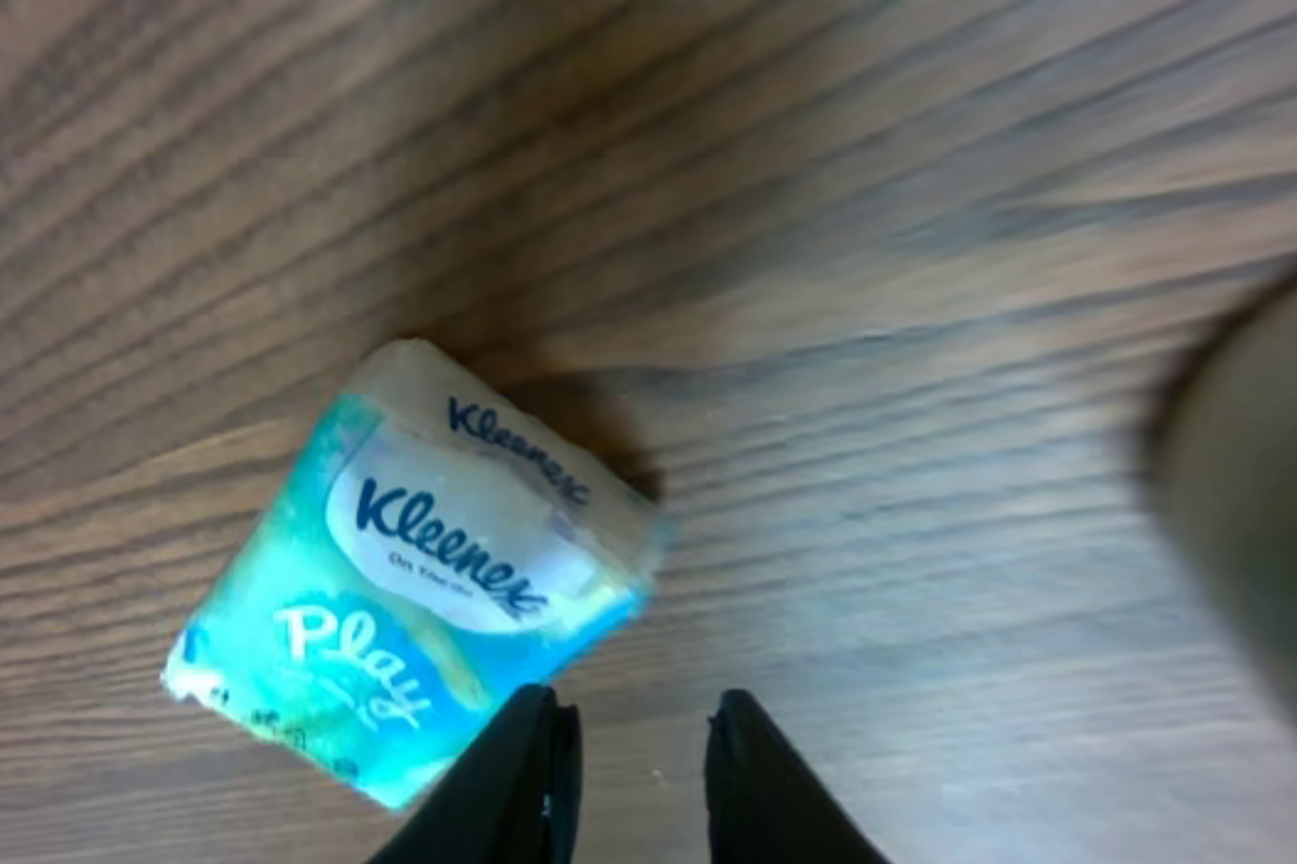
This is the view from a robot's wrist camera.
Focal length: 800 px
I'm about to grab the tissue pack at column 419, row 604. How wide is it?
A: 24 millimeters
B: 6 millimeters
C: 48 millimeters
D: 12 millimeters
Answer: C
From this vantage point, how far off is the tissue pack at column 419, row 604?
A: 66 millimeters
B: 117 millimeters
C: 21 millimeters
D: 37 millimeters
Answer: B
